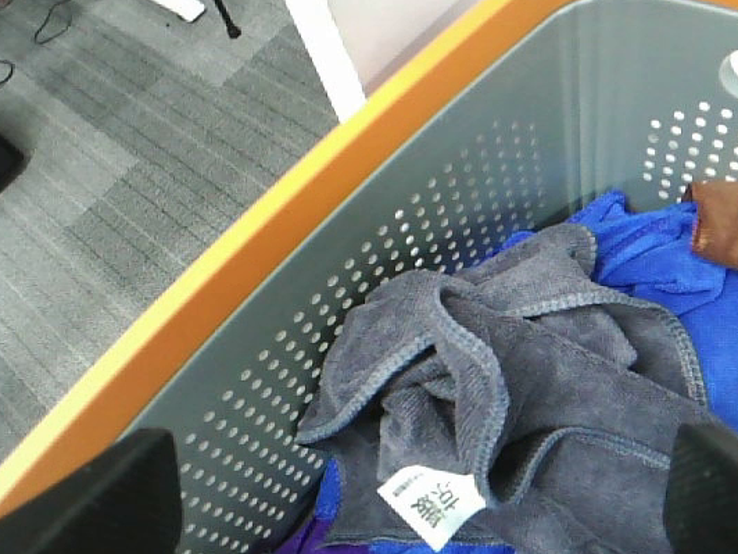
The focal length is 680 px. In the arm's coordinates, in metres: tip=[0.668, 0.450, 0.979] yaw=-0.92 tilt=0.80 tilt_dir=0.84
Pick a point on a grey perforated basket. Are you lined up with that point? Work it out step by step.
Grey perforated basket: at (440, 214)
Where the gripper would land if it went straight down: (500, 553)
Gap right in the picture: about -0.018 m
Gap up in the picture: about 0.145 m
Picture right, in the arm's axes = (cos(yaw), sin(yaw)) = (cos(-0.92), sin(-0.92)) = (0.606, -0.796)
Picture up, in the arm's axes = (-sin(yaw), cos(yaw)) = (0.796, 0.606)
Move = gap right * picture right + gap up * picture up = -0.018 * (0.606, -0.796) + 0.145 * (0.796, 0.606) = (0.105, 0.102) m
New position = tip + move = (0.668, 0.450) + (0.105, 0.102) = (0.773, 0.552) m
Length of the move = sqrt(0.105^2 + 0.102^2) = 0.146 m
Lined up (within 0.02 m)? 0.146 >= 0.02, so no
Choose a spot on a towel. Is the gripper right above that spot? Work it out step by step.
Towel: at (537, 397)
Where the gripper would land if it went straight down: (500, 553)
Gap right in the picture: about 0.021 m
Gap up in the picture: about 0.049 m
Picture right, in the arm's axes = (cos(yaw), sin(yaw)) = (cos(-0.92), sin(-0.92)) = (0.606, -0.796)
Picture up, in the arm's axes = (-sin(yaw), cos(yaw)) = (0.796, 0.606)
Move = gap right * picture right + gap up * picture up = 0.021 * (0.606, -0.796) + 0.049 * (0.796, 0.606) = (0.052, 0.013) m
New position = tip + move = (0.668, 0.450) + (0.052, 0.013) = (0.720, 0.463) m
Length of the move = sqrt(0.052^2 + 0.013^2) = 0.054 m
Lined up (within 0.02 m)? 0.054 >= 0.02, so no
